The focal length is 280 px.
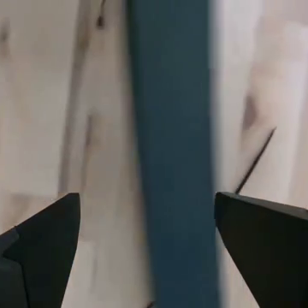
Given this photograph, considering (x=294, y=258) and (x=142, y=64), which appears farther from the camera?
(x=142, y=64)

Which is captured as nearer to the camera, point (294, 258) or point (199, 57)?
point (294, 258)

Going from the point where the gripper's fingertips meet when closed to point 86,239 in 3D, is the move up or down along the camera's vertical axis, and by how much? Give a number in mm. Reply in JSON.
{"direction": "down", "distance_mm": 45}

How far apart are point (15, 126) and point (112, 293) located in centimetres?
14.6

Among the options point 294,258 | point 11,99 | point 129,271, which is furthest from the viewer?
point 129,271

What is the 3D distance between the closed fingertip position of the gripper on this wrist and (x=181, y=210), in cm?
10.4

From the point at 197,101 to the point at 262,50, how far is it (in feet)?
0.207

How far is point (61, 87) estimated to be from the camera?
195 mm

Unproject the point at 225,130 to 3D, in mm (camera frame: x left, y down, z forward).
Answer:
(-53, -18, 216)

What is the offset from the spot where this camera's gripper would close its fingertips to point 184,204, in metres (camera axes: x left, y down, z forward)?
(-0.025, 0.018, 0.099)

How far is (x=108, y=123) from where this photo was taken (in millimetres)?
202

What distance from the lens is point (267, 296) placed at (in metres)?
0.079

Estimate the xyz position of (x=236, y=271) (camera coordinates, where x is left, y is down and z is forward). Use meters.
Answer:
(-0.064, 0.092, 0.225)

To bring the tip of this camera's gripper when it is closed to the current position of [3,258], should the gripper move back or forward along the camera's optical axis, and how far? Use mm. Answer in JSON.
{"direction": "back", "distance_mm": 56}

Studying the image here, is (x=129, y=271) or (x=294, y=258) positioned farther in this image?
(x=129, y=271)

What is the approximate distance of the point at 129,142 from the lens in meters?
0.205

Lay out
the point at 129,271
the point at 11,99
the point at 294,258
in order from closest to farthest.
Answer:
the point at 294,258, the point at 11,99, the point at 129,271

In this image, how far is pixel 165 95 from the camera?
0.203 metres

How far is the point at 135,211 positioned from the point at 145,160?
40mm

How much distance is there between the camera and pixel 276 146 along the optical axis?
223mm

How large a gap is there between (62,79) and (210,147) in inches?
4.72

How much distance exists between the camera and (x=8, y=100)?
18.9 cm

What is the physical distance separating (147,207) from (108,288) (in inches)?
2.77

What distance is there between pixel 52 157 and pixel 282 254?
164mm

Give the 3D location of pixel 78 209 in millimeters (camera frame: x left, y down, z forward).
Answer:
(26, 19, 94)

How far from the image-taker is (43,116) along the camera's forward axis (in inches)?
7.62

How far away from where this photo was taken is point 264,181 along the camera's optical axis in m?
0.223
